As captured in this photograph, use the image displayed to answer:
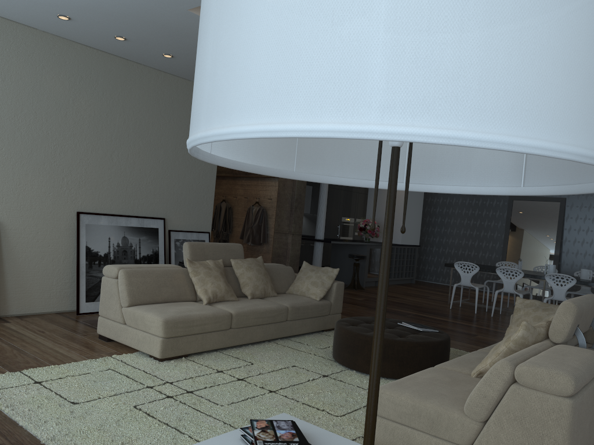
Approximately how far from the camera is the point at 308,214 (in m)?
13.4

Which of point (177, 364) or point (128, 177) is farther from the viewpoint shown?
point (128, 177)

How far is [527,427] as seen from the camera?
2363 millimetres

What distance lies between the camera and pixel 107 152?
6.03m

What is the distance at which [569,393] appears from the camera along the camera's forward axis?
7.44 feet

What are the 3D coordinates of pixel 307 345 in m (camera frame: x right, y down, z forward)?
(0.10, 1.24, 5.17)

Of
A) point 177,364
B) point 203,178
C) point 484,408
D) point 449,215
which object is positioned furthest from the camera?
point 449,215

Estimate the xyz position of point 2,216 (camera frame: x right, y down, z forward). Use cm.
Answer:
(-298, -6, 520)

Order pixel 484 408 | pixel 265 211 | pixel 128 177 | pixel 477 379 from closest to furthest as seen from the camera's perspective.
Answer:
pixel 484 408
pixel 477 379
pixel 128 177
pixel 265 211

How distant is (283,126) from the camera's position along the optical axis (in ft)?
1.92

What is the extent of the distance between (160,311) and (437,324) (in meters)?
4.25

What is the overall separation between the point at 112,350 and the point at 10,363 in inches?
32.0

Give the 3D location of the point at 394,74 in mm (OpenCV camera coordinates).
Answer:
(103, -156, 543)

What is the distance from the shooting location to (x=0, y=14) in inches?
197

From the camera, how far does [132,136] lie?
6268 mm

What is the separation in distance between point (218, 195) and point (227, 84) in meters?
9.56

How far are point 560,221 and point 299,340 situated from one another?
8.29 meters

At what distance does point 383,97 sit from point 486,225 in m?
12.6

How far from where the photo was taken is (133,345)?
14.4 feet

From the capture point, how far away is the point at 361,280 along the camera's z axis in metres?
10.7

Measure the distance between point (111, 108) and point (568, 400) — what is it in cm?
548

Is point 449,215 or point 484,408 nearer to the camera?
point 484,408

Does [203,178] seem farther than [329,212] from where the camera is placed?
No
